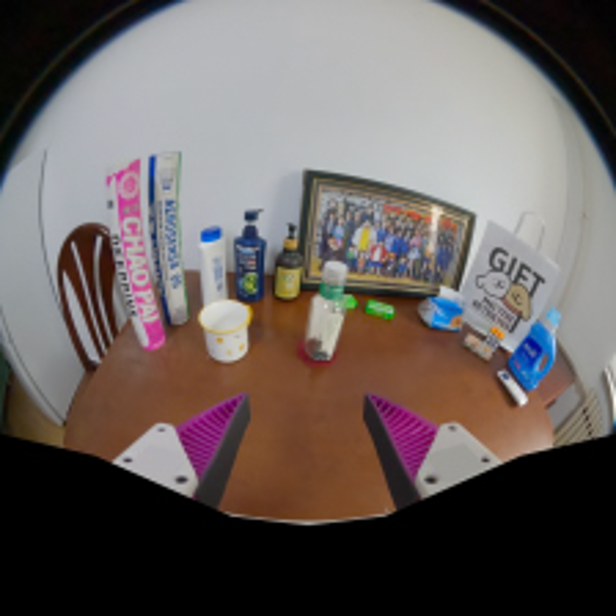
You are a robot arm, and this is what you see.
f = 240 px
Question: Depth to the brown bottle @ (290,265), please.
Answer: 58.7cm

Question: What's the distance to the gift bag @ (512,281) from the camera position?
Answer: 52.4cm

Question: The dark pump bottle @ (251,259) — depth?
Answer: 55.3cm

Question: The round wooden table @ (303,413): more than 20cm from the lens or not?
Answer: Yes

Question: Has the point at (262,251) got more than 110cm of space between it and the camera?
Answer: No

Question: How far do you reckon the gift bag @ (512,281) is from the dark pump bottle @ (251,259)?
Answer: 75.7cm

Question: Please determine how far apart the white bottle @ (213,268) and the brown bottle @ (290,265) are.
Answer: 18.7cm

Question: What's the camera's distance to the white bottle @ (213,268)?
Answer: 51.7cm

